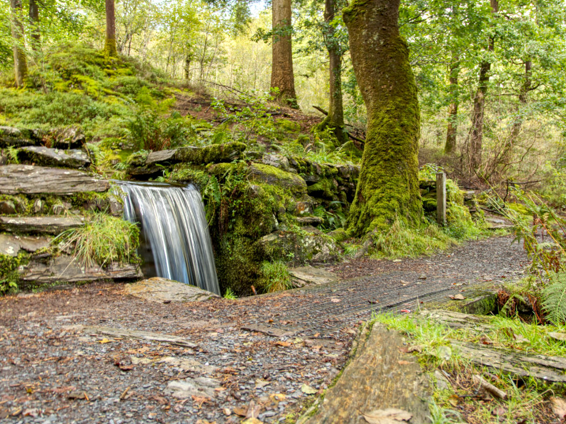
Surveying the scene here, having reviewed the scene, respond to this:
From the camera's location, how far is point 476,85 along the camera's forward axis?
1356cm

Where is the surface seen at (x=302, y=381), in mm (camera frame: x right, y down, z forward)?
(96, 834, 1771)

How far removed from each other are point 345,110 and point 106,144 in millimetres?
8567

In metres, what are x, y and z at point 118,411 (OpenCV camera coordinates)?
(-0.69, 0.84, 1.51)

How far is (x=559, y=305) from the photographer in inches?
89.6

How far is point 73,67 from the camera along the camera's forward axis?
14.4 m

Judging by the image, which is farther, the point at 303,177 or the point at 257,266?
the point at 303,177

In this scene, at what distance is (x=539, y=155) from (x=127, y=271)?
15.5 m

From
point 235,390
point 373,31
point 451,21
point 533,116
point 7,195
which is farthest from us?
point 533,116

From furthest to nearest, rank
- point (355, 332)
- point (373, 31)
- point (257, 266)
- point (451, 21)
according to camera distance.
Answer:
point (451, 21) → point (373, 31) → point (257, 266) → point (355, 332)

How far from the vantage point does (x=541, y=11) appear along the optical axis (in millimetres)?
13397

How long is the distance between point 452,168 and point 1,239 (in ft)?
45.8

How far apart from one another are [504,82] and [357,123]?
555 cm

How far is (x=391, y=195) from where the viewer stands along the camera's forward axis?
6475 millimetres

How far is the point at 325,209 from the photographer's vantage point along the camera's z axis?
25.1 ft

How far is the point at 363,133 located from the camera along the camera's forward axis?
42.0 feet

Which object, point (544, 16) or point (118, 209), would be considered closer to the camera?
point (118, 209)

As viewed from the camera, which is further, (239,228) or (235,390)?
(239,228)

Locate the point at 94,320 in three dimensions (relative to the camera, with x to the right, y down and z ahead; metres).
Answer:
(-1.57, 0.90, 3.01)

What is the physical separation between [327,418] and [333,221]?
240 inches

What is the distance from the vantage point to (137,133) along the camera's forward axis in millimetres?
8567

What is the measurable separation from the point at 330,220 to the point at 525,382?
5.78m

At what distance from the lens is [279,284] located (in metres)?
5.02
